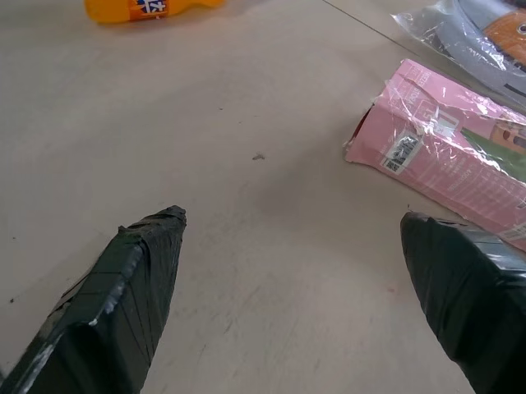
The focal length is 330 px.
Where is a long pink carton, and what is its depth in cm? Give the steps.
Location: (447, 160)
Endpoints: (433, 200), (485, 99)
Span in pixels = sqrt((485 - 433)^2 + (200 - 99)^2) = 114 px
Actual span: about 6.8 cm
Distance from the camera = focal length * actual span / span in pixels = 330 * 6.8 / 114 = 19.7 cm
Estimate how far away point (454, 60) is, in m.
0.286
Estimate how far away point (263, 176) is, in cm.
18.4
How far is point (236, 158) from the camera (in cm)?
18.8
